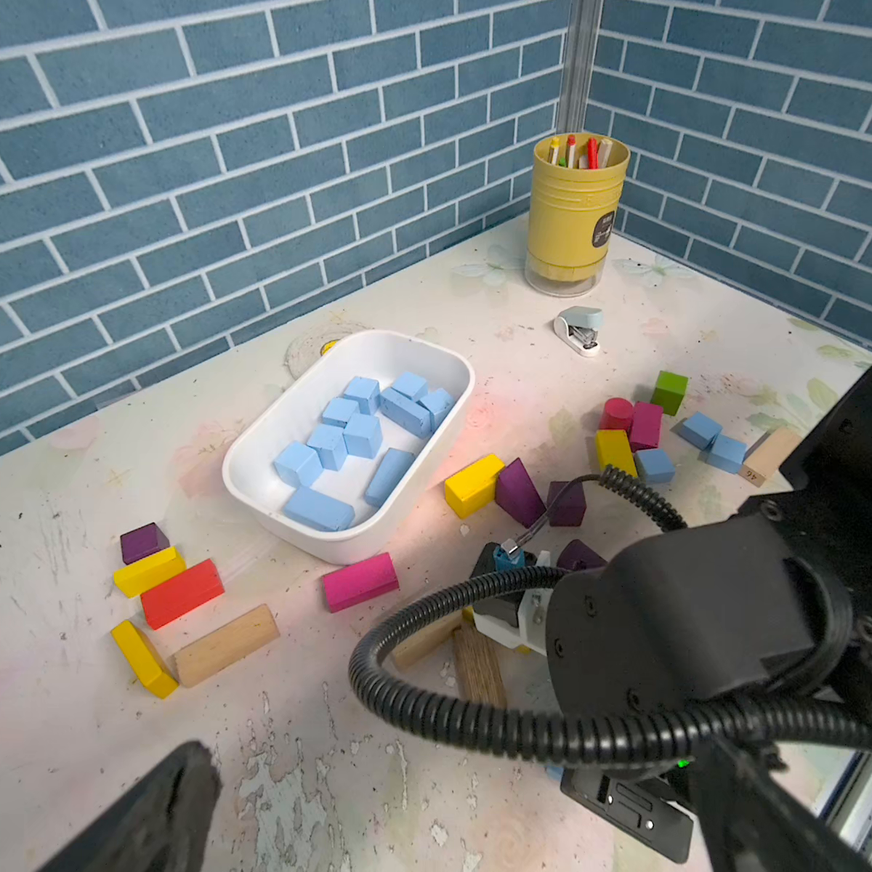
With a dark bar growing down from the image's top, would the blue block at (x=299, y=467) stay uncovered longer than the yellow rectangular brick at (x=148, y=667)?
No.
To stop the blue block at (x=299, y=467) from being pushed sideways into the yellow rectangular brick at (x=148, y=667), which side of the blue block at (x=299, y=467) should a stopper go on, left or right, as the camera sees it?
Left.
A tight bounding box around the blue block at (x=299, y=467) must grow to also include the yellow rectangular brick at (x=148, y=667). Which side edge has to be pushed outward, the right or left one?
Left.
